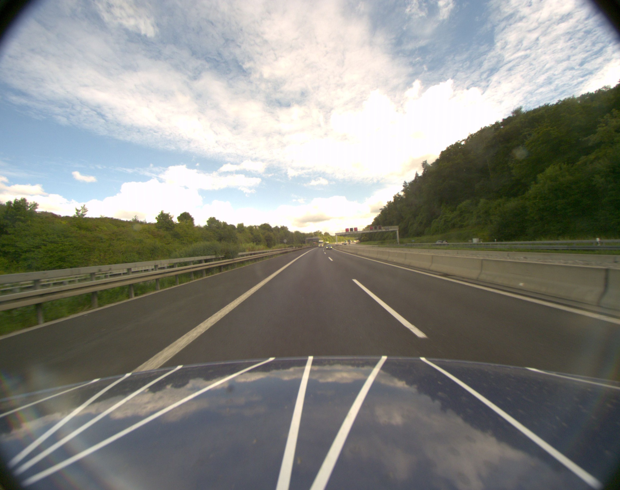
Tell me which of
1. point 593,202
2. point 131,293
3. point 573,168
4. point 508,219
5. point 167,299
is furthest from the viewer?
point 508,219

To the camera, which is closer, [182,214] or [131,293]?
[131,293]

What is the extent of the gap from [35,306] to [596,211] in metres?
52.9

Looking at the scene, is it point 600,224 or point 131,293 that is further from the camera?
point 600,224

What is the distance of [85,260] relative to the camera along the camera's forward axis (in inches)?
1336

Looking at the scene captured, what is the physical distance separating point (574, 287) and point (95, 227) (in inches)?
2364

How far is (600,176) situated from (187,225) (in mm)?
79141

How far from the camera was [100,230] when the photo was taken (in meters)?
41.6

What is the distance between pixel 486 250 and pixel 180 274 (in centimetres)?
3324

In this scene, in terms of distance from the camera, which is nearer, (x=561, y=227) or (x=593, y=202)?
(x=593, y=202)

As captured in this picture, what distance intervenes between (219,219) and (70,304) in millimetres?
76823

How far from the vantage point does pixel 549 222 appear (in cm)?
3705

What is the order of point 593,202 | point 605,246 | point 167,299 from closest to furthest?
1. point 167,299
2. point 605,246
3. point 593,202

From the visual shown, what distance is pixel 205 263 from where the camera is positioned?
561 inches

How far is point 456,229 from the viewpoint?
234ft

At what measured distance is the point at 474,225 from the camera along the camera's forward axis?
64.1m

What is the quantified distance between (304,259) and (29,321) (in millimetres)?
20982

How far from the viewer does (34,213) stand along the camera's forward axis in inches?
1212

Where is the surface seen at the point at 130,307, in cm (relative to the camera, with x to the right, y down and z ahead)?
(-539, 178, 651)

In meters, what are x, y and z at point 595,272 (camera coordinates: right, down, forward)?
(7.84, 0.69, 6.00)

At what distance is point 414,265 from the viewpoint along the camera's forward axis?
44.8 ft

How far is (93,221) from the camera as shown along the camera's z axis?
48.7 metres

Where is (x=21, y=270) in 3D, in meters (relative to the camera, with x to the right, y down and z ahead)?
(-37.20, 2.92, 27.96)
